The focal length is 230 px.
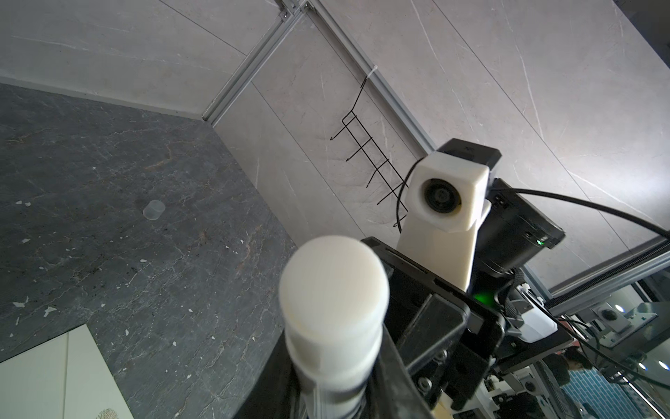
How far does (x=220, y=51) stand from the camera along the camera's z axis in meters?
0.632

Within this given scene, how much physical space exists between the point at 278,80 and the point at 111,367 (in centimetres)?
70.7

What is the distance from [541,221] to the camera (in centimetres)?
17.3

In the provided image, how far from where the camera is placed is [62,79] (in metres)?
0.442

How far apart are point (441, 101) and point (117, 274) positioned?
74.4 cm

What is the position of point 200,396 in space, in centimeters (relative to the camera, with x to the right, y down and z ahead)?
(-18.9, 26.1, 32.9)

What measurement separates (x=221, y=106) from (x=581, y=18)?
3.135 ft

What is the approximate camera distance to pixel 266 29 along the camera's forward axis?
68.0 cm

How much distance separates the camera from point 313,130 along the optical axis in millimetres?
727

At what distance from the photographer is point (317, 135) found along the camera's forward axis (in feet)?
2.382

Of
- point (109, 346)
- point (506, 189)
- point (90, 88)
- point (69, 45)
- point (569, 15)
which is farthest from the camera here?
point (569, 15)

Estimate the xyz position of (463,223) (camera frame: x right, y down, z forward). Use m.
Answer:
(0.069, 0.012, 0.125)

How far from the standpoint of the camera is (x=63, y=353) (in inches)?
10.13

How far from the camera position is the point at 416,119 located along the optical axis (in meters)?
0.641

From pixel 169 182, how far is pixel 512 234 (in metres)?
0.588

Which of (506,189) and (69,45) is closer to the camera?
(506,189)

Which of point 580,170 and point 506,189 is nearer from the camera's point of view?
point 506,189
